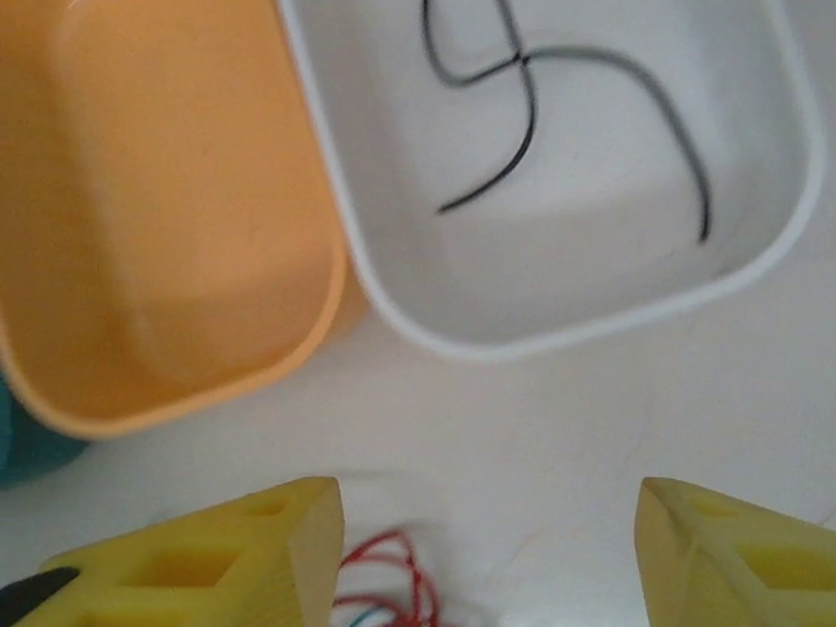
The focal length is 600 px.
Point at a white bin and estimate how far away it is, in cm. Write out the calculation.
Pixel: (502, 343)
Edges: (329, 164), (790, 29)
Span in pixels = √((790 − 329)² + (164 − 29)²) = 480 px
True span ≈ 16.2 cm
Depth = focal length × true span ÷ span in pixels = 600 × 16.2 ÷ 480 = 20.2 cm
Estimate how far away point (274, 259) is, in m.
0.292
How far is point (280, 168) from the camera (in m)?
0.291
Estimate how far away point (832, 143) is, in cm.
24.5
